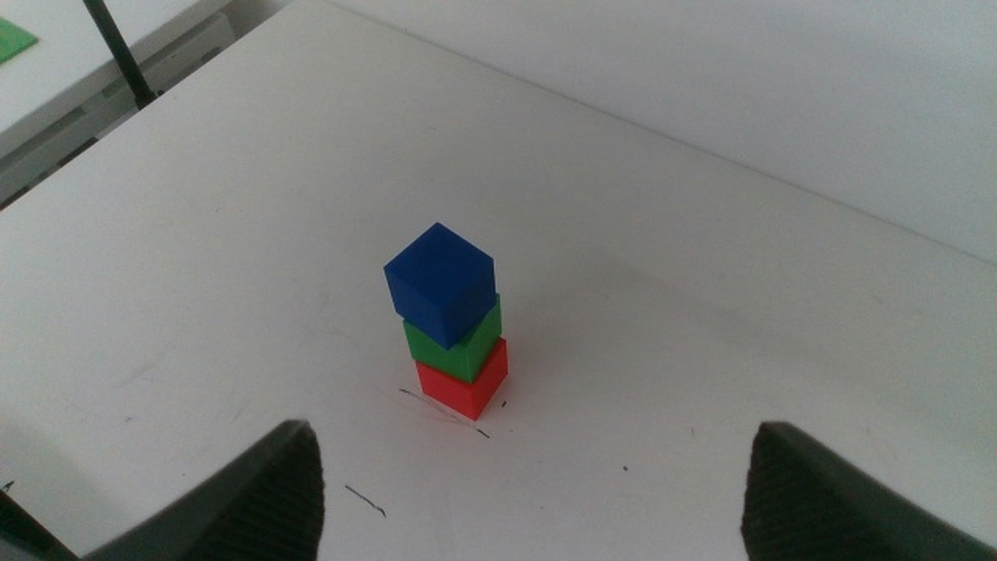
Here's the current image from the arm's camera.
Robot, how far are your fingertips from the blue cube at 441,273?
324 mm.
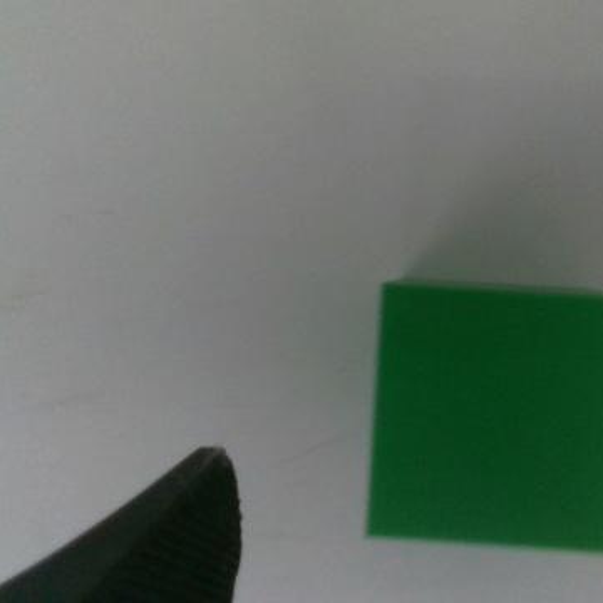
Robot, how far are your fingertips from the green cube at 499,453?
23 mm.
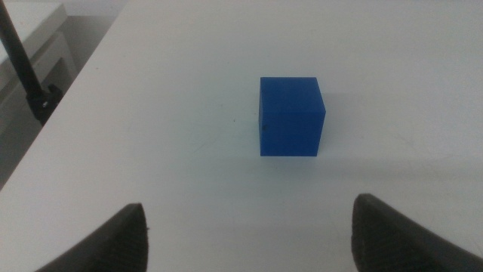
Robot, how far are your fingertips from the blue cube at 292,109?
151 mm.
